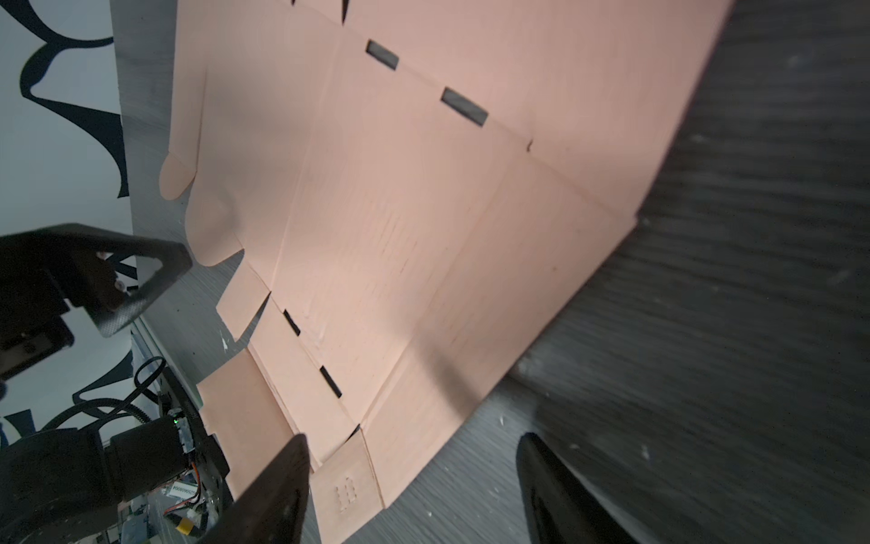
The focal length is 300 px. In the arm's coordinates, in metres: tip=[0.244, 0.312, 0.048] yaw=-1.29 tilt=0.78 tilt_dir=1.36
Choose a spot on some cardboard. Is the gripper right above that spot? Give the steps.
Cardboard: pixel (421, 221)
Spot straight below the gripper: (465, 405)
Error right in the picture ≈ -0.018 m
Error up in the picture ≈ 0.067 m
Picture right, in the arm's axes = (cos(yaw), sin(yaw)) = (cos(-1.29), sin(-1.29)) = (0.277, -0.961)
Picture up, in the arm's axes = (-sin(yaw), cos(yaw)) = (0.961, 0.277)
Move = error right × picture right + error up × picture up = -0.018 × (0.277, -0.961) + 0.067 × (0.961, 0.277) = (0.059, 0.036) m
Target = tip + move = (0.244, 0.312) + (0.059, 0.036) = (0.303, 0.348) m
Distance to move = √(0.059² + 0.036²) = 0.069 m
Lined up (within 0.02 m)? 0.069 ≥ 0.02, so no
